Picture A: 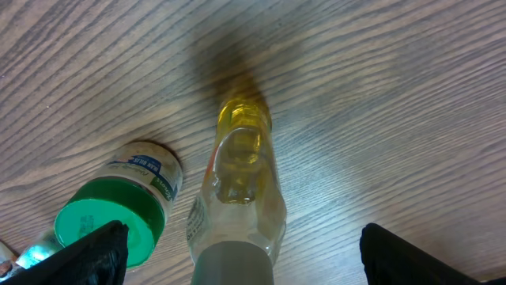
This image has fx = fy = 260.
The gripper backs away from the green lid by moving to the right.
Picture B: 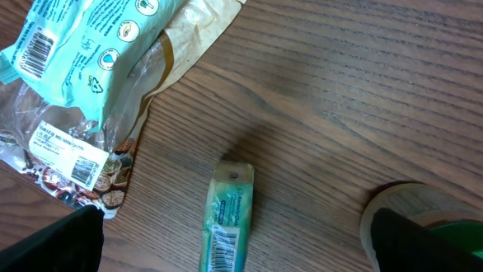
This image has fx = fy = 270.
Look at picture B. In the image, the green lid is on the right.
